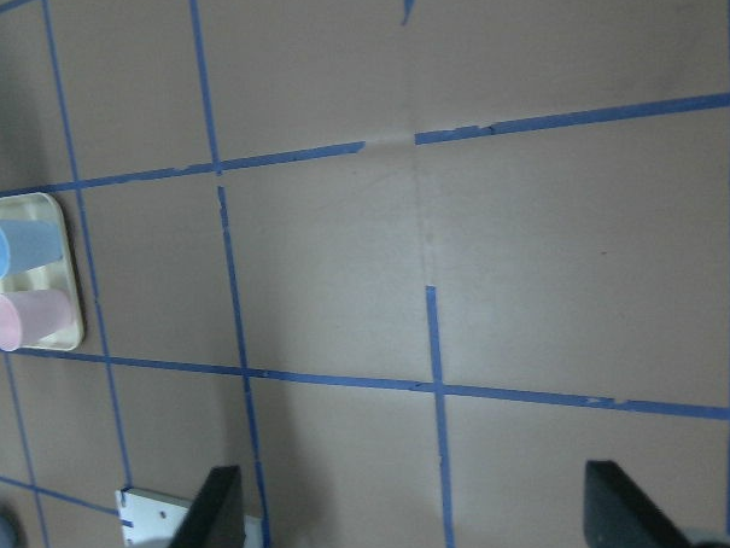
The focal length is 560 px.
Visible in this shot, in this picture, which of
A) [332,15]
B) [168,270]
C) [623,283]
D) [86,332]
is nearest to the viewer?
[623,283]

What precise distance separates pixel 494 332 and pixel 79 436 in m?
0.663

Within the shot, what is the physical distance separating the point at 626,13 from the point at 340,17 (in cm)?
24.7

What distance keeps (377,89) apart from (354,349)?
0.259 metres

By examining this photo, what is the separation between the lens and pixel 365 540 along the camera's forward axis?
0.626 meters

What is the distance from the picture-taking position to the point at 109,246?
0.729 meters

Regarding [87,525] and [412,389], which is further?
[87,525]

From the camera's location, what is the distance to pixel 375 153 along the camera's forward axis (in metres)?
0.533

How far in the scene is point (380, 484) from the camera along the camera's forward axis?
23.70 inches

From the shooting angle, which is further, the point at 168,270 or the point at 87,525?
the point at 87,525

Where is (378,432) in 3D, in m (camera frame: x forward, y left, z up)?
(0.591, -0.014, -0.167)

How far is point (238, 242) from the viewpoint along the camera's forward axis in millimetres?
630

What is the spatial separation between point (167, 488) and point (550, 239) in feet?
1.997

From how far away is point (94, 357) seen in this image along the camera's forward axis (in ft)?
2.578

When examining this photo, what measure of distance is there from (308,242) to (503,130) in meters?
0.227

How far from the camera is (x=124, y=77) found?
0.662 meters

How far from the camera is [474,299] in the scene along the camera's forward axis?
0.515 meters

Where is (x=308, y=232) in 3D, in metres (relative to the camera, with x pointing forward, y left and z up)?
(0.585, 0.059, 0.043)

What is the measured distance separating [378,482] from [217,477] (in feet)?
1.635

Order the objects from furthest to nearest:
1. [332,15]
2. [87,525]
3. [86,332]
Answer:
[87,525]
[86,332]
[332,15]

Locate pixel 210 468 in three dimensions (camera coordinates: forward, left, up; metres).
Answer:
(0.719, 0.198, -0.250)

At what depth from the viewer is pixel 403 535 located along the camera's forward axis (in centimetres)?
60.0

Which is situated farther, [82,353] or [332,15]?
[82,353]
